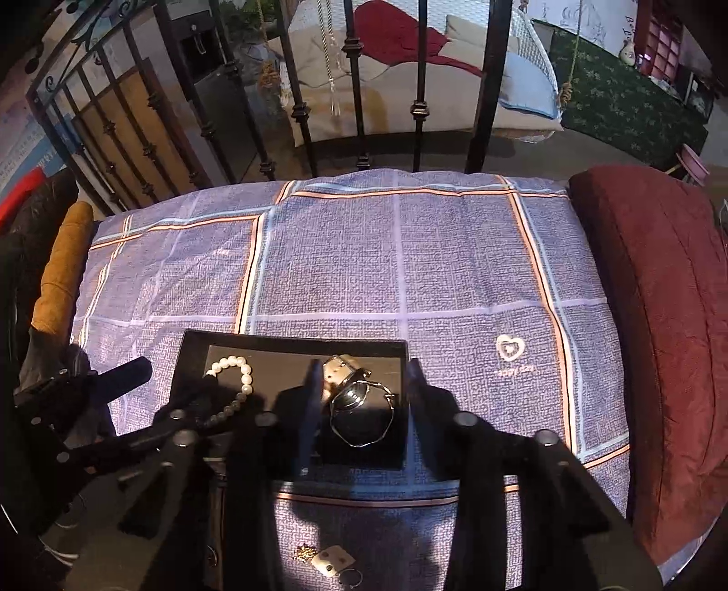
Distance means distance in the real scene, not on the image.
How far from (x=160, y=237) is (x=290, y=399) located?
0.395m

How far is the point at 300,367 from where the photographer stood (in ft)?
0.806

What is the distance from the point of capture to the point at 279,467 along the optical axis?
0.066m

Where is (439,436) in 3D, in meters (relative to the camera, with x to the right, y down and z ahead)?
(0.024, 0.044, 0.077)

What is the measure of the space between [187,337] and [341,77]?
119.5 centimetres

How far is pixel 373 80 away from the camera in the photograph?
90.1 centimetres

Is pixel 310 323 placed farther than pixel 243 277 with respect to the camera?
No

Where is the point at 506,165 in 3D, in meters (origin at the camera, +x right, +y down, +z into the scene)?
(0.652, -0.587, 1.054)

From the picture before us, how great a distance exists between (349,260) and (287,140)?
1372 millimetres

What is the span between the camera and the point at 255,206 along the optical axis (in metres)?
0.352

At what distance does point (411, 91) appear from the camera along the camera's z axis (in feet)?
2.665

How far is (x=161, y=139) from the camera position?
513 mm

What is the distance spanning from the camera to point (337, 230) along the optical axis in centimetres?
31.4

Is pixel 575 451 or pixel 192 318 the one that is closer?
pixel 575 451

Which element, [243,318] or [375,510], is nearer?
[375,510]

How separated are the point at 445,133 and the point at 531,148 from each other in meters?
0.616

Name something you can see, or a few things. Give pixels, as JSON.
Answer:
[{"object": "thin wavy silver bangle", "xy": [364, 418]}, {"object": "wire hoop", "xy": [351, 578]}, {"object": "dark red cushion", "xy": [659, 318]}, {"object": "white earring card", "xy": [331, 560]}]

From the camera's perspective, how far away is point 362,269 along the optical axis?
28.9cm
